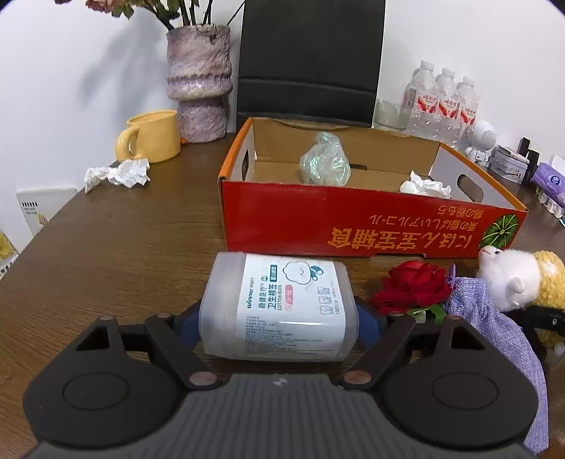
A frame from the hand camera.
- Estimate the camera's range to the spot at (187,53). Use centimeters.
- roughly 36.5 centimeters
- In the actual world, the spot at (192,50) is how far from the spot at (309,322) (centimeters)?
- roughly 47.6 centimeters
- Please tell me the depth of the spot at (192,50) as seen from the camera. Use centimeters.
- roughly 36.3 centimeters
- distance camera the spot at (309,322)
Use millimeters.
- roughly 120 millimeters
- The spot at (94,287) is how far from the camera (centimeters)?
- roughly 18.5 centimeters
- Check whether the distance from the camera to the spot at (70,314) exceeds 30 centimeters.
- no
